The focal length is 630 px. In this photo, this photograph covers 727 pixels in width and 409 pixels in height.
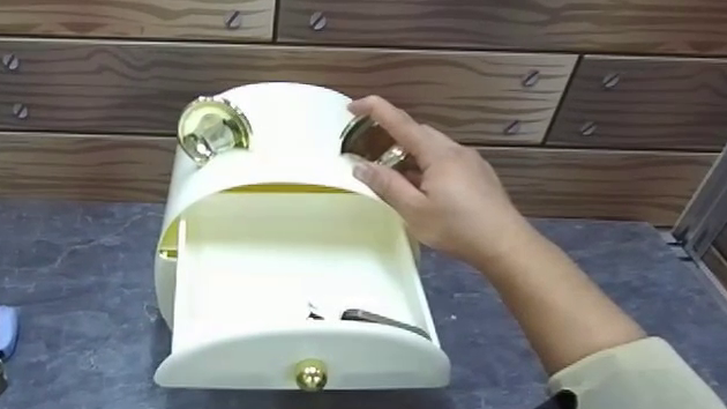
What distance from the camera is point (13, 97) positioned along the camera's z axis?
2.280ft

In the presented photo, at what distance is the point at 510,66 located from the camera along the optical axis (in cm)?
80.3

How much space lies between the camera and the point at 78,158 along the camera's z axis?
768 millimetres

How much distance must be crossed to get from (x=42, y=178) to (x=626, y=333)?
0.68 meters

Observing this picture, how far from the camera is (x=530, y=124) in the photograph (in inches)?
33.78

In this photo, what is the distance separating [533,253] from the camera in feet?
1.51

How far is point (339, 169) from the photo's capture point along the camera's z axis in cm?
51.8

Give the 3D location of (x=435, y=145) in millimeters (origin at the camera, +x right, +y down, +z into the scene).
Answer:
(51, -44, 500)

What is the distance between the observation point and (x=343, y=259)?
53.4 cm

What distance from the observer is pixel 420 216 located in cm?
49.0

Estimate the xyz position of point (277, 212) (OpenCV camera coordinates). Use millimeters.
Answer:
(-77, 7, 569)

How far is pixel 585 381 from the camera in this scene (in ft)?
1.35

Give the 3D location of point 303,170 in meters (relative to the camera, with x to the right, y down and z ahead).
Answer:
(-0.049, -0.028, 0.517)
